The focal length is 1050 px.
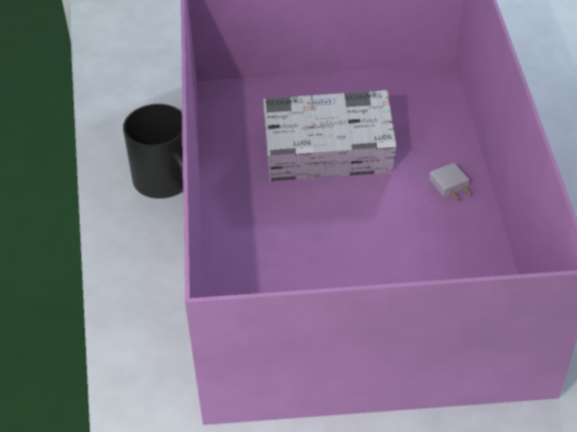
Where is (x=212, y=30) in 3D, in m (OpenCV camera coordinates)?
(-0.109, -0.268, 1.510)

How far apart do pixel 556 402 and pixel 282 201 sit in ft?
1.444

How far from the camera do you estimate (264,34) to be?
152.2 centimetres

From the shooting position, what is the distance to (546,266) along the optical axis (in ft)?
3.882

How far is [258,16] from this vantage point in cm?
149.8

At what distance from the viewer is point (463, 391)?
1.162 m

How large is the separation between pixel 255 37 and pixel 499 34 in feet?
1.237

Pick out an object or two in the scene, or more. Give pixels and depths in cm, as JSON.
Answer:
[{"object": "box", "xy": [328, 135], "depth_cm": 138.9}, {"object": "mug", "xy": [158, 160], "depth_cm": 136.1}, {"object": "plug", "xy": [449, 180], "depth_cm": 139.8}]

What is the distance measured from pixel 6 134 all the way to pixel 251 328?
1795 millimetres

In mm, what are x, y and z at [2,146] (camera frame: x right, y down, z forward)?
(-725, -176, 2646)

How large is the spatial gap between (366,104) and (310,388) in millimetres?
444

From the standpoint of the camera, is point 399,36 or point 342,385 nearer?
point 342,385

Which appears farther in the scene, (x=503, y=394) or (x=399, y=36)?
(x=399, y=36)

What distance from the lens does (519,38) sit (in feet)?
5.359

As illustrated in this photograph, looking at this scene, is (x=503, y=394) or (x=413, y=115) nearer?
(x=503, y=394)

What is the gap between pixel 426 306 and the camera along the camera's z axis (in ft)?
3.432

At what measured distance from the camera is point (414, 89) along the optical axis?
1.552 metres

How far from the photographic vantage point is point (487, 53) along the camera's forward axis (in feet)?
4.542
